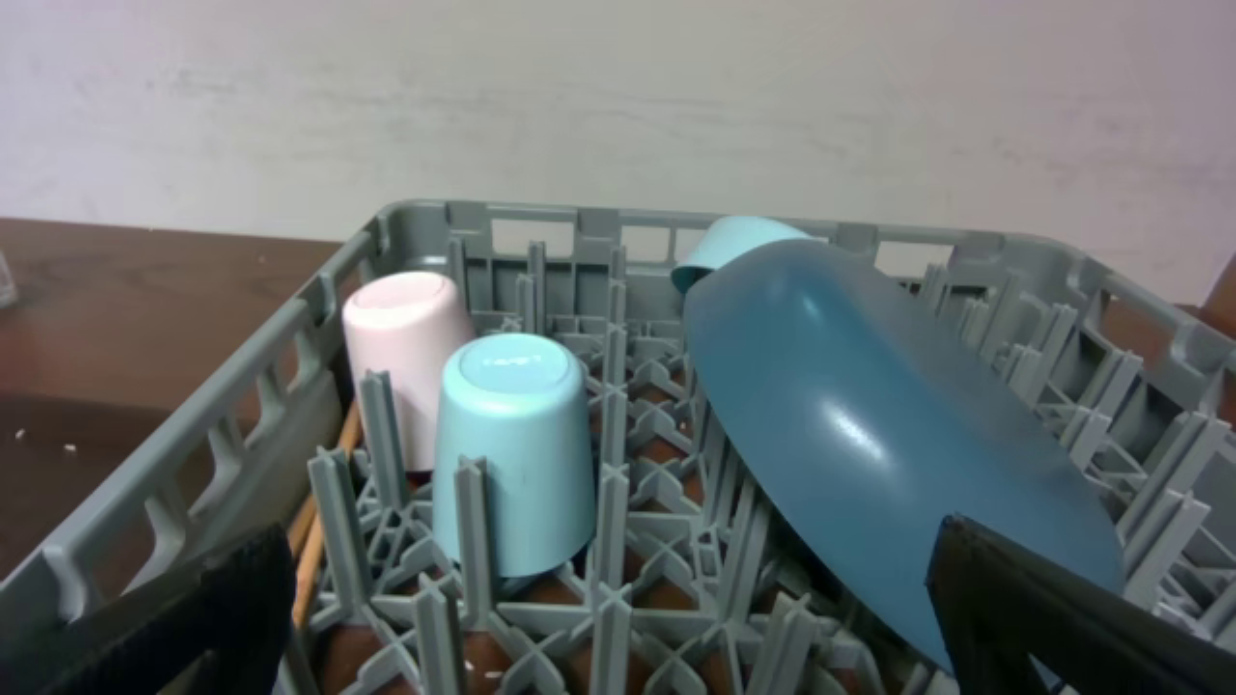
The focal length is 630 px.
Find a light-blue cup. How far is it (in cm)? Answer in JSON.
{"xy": [512, 406], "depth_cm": 23.2}
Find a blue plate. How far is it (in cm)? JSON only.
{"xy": [885, 437], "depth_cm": 18.3}
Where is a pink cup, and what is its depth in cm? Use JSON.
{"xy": [406, 311], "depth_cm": 29.4}
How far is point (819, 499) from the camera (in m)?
0.183
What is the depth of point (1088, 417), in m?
0.333
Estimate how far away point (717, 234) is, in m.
0.387
